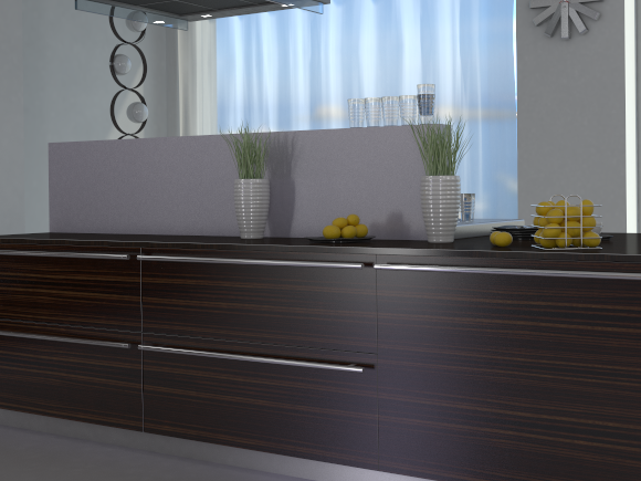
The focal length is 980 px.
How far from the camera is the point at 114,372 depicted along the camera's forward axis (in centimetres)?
408

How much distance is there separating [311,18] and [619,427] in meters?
5.27

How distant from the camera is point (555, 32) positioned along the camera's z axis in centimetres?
638

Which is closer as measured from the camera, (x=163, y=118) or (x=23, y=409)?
(x=23, y=409)

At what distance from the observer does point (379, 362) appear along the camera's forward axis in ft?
11.0

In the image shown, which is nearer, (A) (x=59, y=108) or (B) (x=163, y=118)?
(A) (x=59, y=108)

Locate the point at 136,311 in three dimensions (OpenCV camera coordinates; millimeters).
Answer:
(-735, 281, 3997)

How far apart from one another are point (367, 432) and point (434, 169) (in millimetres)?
966

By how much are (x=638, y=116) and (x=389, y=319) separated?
371 centimetres

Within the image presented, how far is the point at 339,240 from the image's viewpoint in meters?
3.61

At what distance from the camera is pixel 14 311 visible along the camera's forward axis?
442cm

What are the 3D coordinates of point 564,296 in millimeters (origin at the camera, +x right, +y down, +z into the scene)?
(744, 172, 2964)

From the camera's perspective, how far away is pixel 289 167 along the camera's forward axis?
4.12 m

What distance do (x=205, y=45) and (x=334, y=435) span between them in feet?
17.6

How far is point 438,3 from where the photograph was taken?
22.9 ft

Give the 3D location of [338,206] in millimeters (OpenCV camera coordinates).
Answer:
(75, -140, 3985)

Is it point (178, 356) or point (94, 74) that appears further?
point (94, 74)

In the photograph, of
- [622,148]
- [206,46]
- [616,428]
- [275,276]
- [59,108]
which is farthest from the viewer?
[206,46]

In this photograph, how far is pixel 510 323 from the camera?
3.07 meters

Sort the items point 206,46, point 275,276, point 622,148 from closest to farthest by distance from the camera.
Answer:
point 275,276 → point 622,148 → point 206,46

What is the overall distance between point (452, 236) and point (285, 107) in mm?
4367

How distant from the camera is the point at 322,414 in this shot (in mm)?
3502

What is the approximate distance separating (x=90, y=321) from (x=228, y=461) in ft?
2.80
